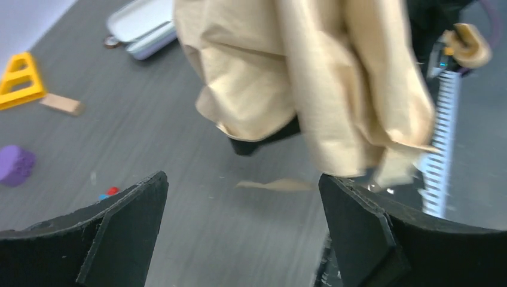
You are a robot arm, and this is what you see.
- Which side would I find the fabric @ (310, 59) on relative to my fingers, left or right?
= right
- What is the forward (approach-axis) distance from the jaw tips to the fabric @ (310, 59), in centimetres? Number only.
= 2.1
